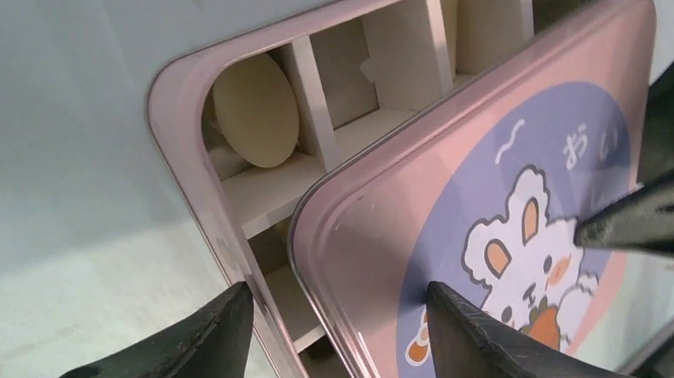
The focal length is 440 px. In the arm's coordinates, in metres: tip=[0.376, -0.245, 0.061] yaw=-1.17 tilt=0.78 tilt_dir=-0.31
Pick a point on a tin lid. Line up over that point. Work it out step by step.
Tin lid: pixel (453, 207)
Going straight down, the gripper lands at: (340, 289)
Gap right in the picture ≈ 0.031 m
Gap up in the picture ≈ 0.029 m
Picture right, in the arm's axes = (cos(yaw), sin(yaw)) = (cos(-1.17), sin(-1.17)) = (0.390, -0.921)
Picture up, in the arm's axes = (-sin(yaw), cos(yaw)) = (0.921, 0.390)
Move = gap right × picture right + gap up × picture up = 0.031 × (0.390, -0.921) + 0.029 × (0.921, 0.390) = (0.039, -0.017) m
New position = tip + move = (0.376, -0.245) + (0.039, -0.017) = (0.415, -0.262) m
Length of the move = √(0.039² + (-0.017)²) = 0.043 m
Already lined up (within 0.02 m)? 0.043 ≥ 0.02, so no
